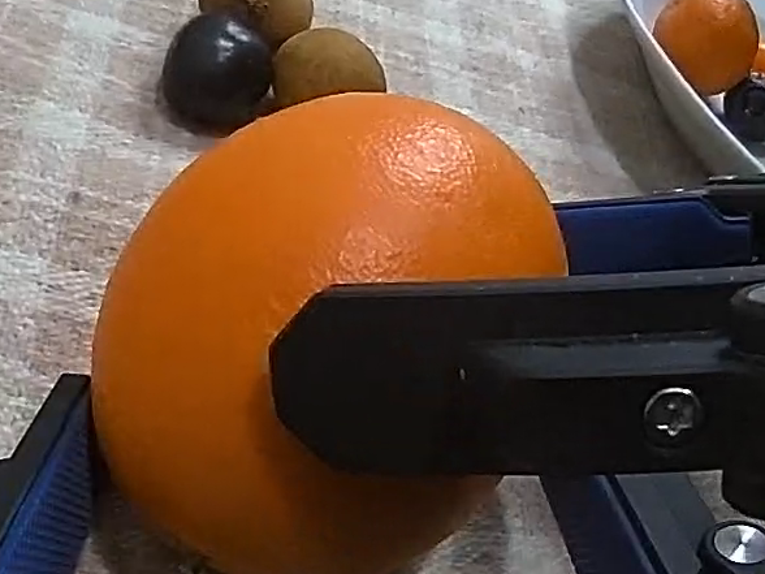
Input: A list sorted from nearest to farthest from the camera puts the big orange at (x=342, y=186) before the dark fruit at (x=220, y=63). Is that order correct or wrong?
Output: correct
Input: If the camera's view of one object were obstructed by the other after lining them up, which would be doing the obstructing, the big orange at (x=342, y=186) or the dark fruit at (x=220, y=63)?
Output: the big orange
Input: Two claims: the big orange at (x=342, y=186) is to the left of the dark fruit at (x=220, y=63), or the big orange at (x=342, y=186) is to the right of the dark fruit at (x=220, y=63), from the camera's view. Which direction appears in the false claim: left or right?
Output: left
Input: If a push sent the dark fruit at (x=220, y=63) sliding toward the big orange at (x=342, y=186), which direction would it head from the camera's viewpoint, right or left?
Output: right
